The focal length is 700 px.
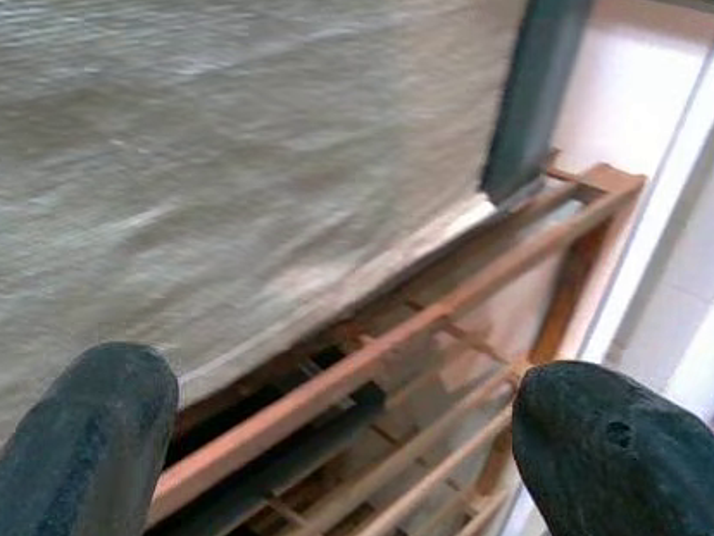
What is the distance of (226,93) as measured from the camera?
0.209 metres

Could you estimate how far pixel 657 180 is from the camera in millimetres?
552

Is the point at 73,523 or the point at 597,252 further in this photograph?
the point at 597,252

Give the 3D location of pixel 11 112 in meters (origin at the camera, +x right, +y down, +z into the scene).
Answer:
(-0.083, -0.037, 0.159)

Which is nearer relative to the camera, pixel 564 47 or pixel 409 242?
pixel 409 242

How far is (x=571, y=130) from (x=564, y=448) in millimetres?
531

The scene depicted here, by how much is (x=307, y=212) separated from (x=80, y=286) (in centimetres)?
9.9

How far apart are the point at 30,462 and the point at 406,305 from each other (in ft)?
1.075

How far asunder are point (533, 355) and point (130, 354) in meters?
0.602

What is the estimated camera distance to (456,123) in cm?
33.1

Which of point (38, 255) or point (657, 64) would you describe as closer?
point (38, 255)

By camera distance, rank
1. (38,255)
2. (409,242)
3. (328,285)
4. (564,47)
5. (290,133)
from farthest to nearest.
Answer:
1. (564,47)
2. (409,242)
3. (328,285)
4. (290,133)
5. (38,255)

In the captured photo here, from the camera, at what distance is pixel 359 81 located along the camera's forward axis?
25.8 centimetres

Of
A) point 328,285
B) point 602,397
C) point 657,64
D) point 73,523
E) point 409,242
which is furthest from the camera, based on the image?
point 657,64

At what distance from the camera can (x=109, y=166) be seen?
186 millimetres

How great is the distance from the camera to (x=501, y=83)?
351 millimetres

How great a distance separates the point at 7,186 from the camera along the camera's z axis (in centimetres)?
16.6

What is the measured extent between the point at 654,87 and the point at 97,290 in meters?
0.464

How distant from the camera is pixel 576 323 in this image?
0.632m

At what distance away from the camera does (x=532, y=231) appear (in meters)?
0.502

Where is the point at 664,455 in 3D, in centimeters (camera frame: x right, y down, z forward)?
(3.0, 1.9, 6.9)

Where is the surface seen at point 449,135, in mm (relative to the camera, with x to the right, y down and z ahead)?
(43, -62, 330)

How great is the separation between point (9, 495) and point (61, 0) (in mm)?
136
